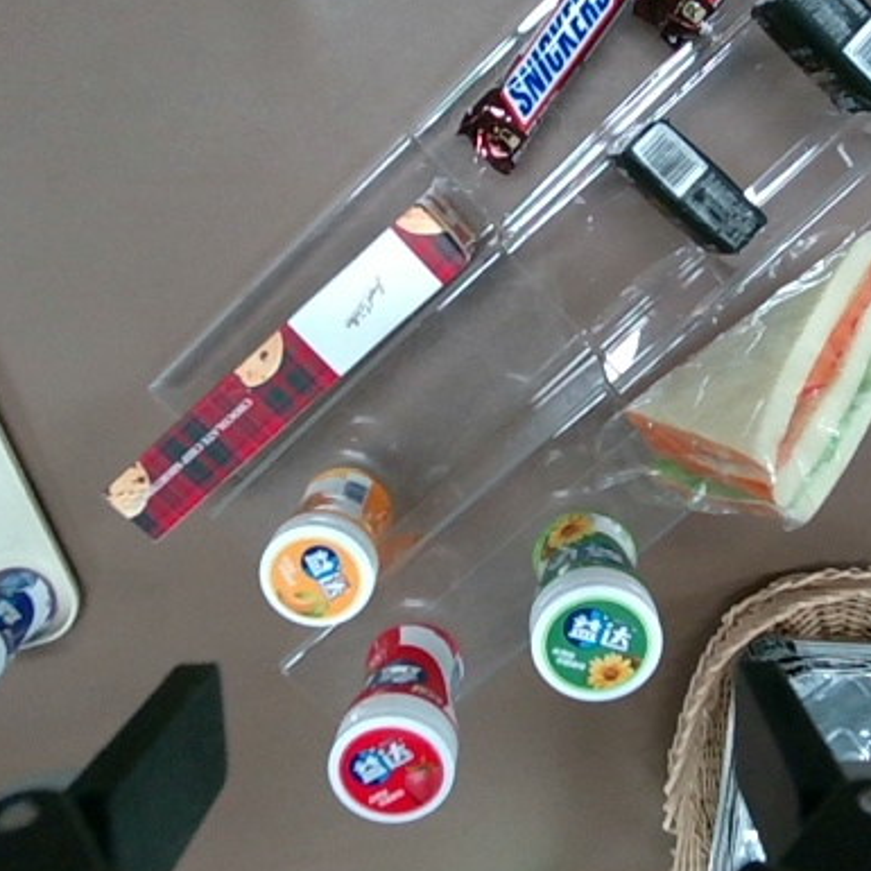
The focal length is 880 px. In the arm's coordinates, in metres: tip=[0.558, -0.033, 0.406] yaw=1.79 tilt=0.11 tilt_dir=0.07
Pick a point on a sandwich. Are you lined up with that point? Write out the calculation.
Sandwich: at (754, 426)
Where the gripper would land: (538, 300)
Offset right in the picture ≈ 0.084 m
Offset up in the picture ≈ -0.009 m
Picture right, in the arm's axes = (cos(yaw), sin(yaw)) = (cos(1.79), sin(1.79)) = (-0.217, 0.976)
Picture up, in the arm's axes = (-sin(yaw), cos(yaw)) = (-0.976, -0.217)
Move = offset right * picture right + offset up * picture up = 0.084 * (-0.217, 0.976) + (-0.009) * (-0.976, -0.217) = (-0.009, 0.084) m
Target = tip + move = (0.558, -0.033) + (-0.009, 0.084) = (0.549, 0.051) m
Length of the move = sqrt((-0.009)^2 + 0.084^2) = 0.084 m
Lined up (within 0.02 m)? 0.084 >= 0.02, so no
